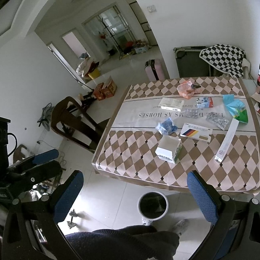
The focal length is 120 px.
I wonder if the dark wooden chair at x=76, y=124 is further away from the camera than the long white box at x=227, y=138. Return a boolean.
true
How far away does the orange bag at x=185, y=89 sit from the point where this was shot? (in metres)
roughly 0.660 m
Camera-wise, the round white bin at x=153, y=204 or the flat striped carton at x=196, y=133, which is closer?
the flat striped carton
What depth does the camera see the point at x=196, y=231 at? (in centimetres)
roughly 72.1 cm
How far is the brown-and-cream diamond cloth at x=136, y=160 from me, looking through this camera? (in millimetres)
roughly 608 mm
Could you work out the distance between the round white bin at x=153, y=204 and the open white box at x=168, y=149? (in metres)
roughly 0.815 m
